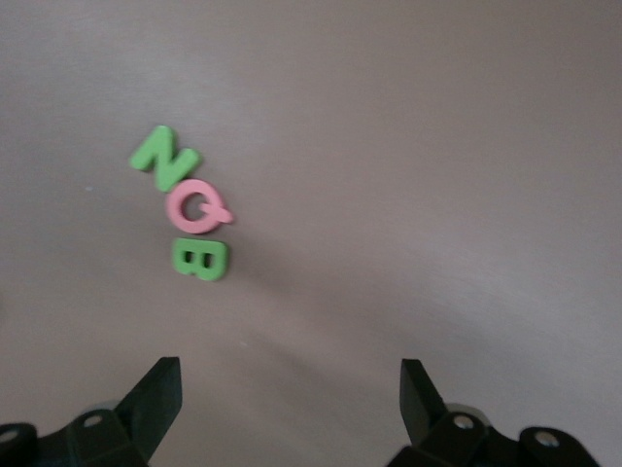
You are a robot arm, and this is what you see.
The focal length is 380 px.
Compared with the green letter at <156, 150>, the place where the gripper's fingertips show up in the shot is lower.
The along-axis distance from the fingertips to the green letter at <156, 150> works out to 70 millimetres.
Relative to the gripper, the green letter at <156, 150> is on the left.
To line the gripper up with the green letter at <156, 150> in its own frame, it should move 84 millimetres to the left and 109 millimetres up.
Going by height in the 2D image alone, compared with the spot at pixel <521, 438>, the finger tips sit higher.
